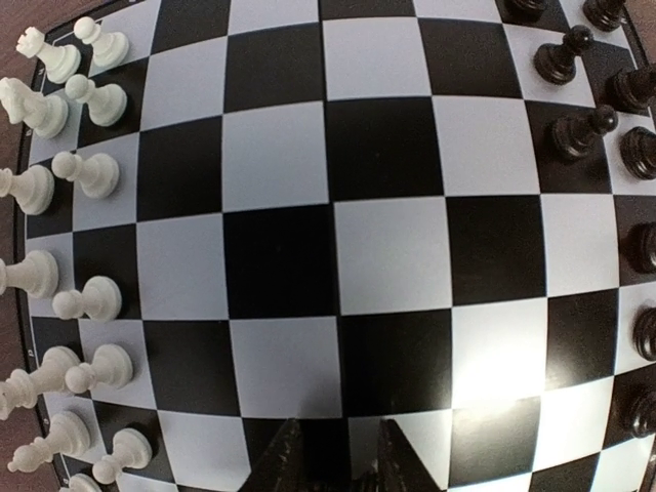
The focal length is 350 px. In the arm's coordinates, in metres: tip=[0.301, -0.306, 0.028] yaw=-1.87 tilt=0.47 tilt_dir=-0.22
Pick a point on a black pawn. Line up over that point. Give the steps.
Black pawn: pixel (555, 60)
Spot straight below the gripper: (342, 431)
Gap right in the picture ≈ 0.070 m
Gap up in the picture ≈ 0.116 m
Picture right, in the arm's axes = (cos(yaw), sin(yaw)) = (cos(-1.87), sin(-1.87)) = (-0.295, -0.956)
Picture up, in the arm's axes = (-sin(yaw), cos(yaw)) = (0.956, -0.295)
Move = gap right × picture right + gap up × picture up = 0.070 × (-0.295, -0.956) + 0.116 × (0.956, -0.295) = (0.090, -0.101) m
New position = tip + move = (0.301, -0.306) + (0.090, -0.101) = (0.391, -0.407) m
Distance to move = √(0.090² + (-0.101)²) = 0.135 m
Lined up already (within 0.02 m)? 0.135 ≥ 0.02, so no
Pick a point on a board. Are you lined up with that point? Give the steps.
Board: pixel (346, 238)
Spot straight below the gripper: (342, 431)
Gap right in the picture ≈ 0.001 m
Gap up in the picture ≈ 0.058 m
Picture right, in the arm's axes = (cos(yaw), sin(yaw)) = (cos(-1.87), sin(-1.87)) = (-0.295, -0.956)
Picture up, in the arm's axes = (-sin(yaw), cos(yaw)) = (0.956, -0.295)
Move = gap right × picture right + gap up × picture up = 0.001 × (-0.295, -0.956) + 0.058 × (0.956, -0.295) = (0.055, -0.018) m
New position = tip + move = (0.301, -0.306) + (0.055, -0.018) = (0.356, -0.324) m
Distance to move = √(0.055² + (-0.018)²) = 0.058 m
Lined up (within 0.02 m)? 0.058 ≥ 0.02, so no
